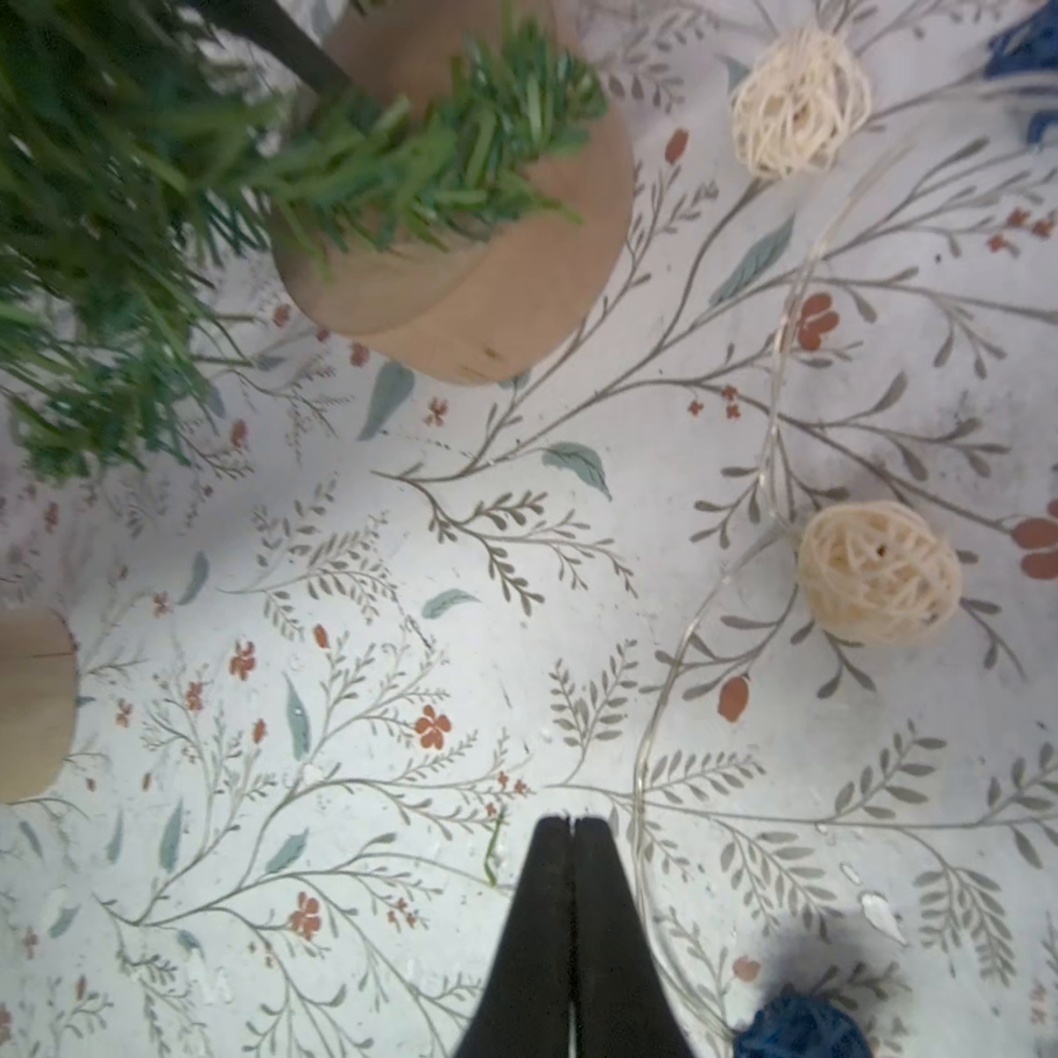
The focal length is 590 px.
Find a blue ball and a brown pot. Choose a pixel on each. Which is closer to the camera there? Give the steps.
Blue ball: at (800, 1026), depth ~ 13.2 cm
Brown pot: at (465, 314), depth ~ 16.4 cm
Compare the depths: 13.2 < 16.4
Answer: blue ball
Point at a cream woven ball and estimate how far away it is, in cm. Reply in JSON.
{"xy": [876, 567], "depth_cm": 12.0}
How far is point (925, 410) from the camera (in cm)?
14.3
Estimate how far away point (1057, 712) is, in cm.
12.6
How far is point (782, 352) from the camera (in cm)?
16.0
